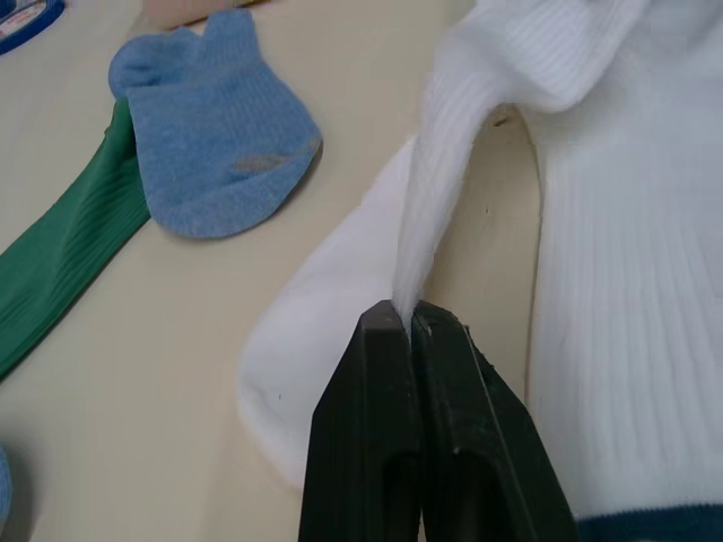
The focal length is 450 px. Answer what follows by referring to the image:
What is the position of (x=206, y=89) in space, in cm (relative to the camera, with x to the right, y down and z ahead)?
(-8.2, -9.5, 23.4)

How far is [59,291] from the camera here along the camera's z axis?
0.194 meters

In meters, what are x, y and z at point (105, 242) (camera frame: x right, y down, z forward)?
(-0.118, -0.012, 0.204)

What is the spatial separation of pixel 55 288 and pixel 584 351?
0.208 meters

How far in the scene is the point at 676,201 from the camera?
0.420 feet

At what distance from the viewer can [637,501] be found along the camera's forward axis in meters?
0.091

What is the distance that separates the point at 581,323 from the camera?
0.386 ft

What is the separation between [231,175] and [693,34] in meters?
0.179

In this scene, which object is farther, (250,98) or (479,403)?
(250,98)

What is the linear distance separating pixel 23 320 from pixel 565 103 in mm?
231

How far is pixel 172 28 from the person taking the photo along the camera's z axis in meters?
0.338

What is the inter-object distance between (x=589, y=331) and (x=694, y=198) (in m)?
0.053

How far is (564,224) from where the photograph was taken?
136 mm

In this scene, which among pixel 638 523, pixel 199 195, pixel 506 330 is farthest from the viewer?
pixel 199 195

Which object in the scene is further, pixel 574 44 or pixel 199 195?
pixel 199 195

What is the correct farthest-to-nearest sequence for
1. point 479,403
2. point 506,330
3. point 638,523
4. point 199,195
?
1. point 199,195
2. point 506,330
3. point 638,523
4. point 479,403

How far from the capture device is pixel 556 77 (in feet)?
0.430

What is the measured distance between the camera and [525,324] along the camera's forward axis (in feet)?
0.412

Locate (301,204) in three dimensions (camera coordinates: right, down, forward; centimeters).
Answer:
(-2.6, -2.7, 18.8)

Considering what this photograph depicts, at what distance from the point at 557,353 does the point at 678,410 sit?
0.028 m

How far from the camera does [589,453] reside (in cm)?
9.9

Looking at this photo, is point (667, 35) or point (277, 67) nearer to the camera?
point (667, 35)
